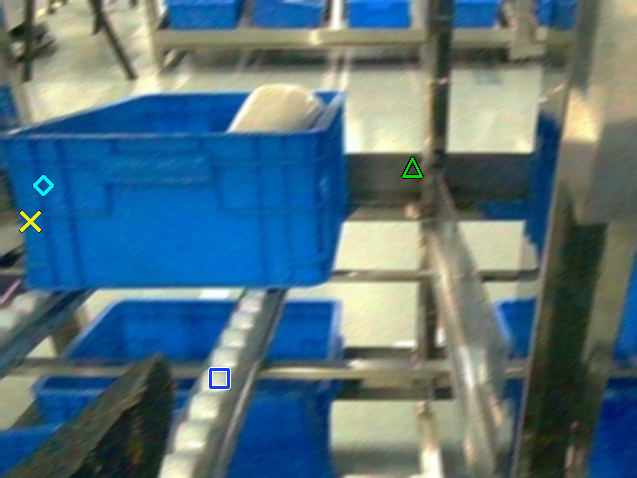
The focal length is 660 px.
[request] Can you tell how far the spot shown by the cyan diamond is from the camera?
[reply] 0.671 meters
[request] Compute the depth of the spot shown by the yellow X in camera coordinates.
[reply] 0.691 meters
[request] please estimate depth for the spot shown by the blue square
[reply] 0.550 meters
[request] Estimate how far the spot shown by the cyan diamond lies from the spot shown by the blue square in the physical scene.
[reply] 0.276 meters
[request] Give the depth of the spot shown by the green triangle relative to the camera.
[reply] 1.056 meters
